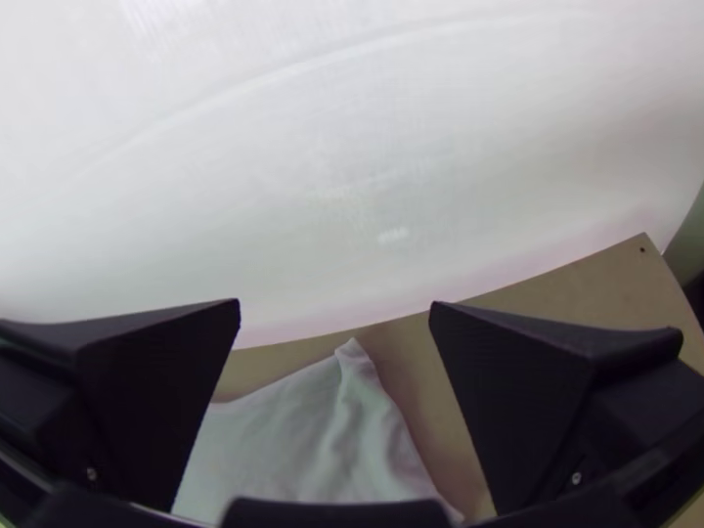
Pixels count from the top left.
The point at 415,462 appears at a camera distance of 8.9 in.
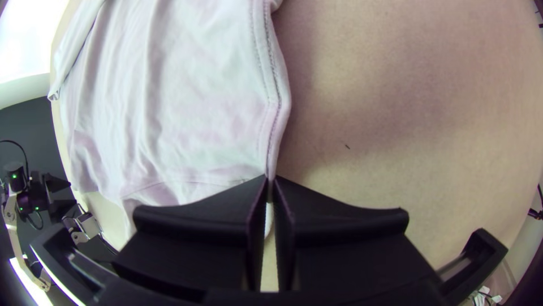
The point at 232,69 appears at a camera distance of 4.3 in.
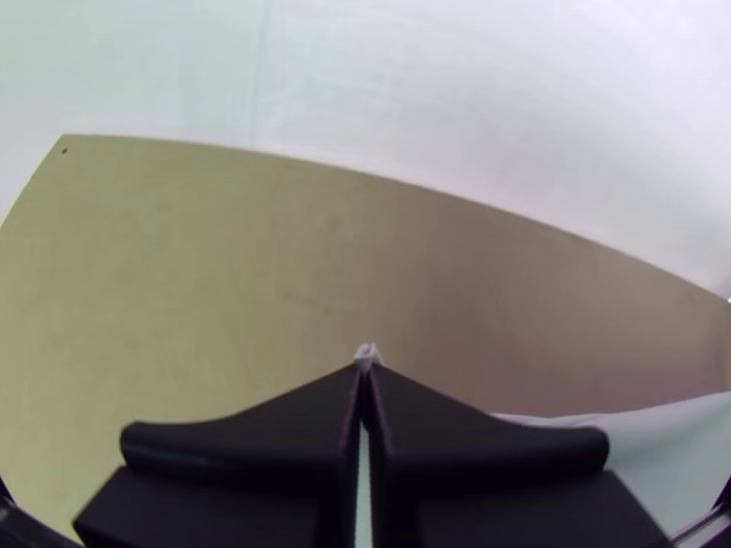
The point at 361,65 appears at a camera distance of 9.7 in.
